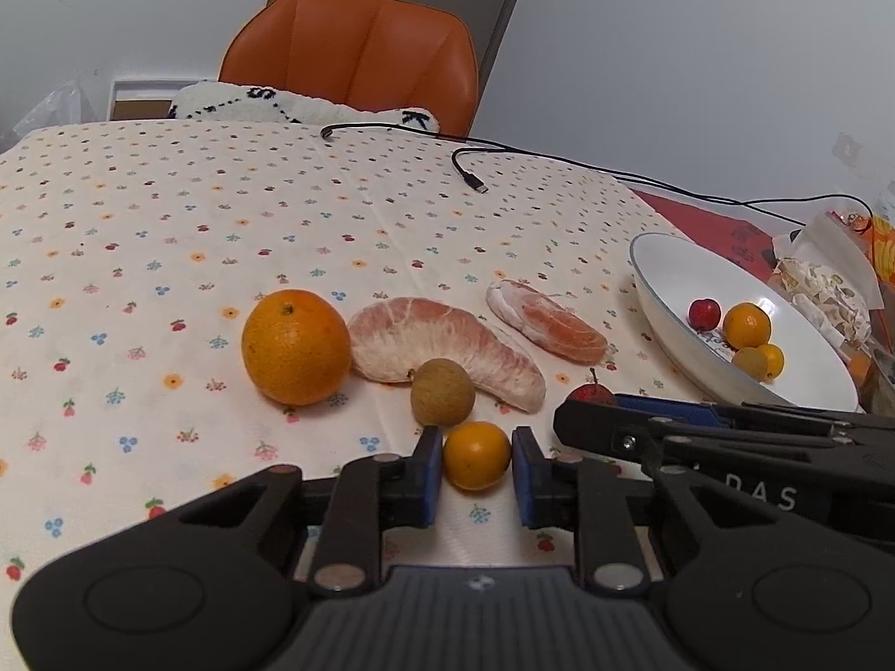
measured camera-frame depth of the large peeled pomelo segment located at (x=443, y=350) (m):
0.197
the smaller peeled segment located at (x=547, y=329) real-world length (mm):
73
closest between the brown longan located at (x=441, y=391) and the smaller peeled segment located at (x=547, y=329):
brown longan
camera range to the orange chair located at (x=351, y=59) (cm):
76.6
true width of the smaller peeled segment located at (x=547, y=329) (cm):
2.4
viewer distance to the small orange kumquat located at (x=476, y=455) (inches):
5.9
